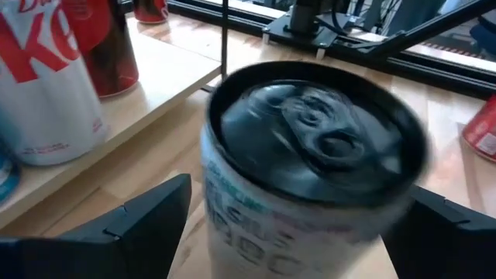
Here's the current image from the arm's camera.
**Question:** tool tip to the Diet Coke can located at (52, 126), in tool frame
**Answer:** Left 13.6 centimetres, up 1.0 centimetres, forward 5.5 centimetres

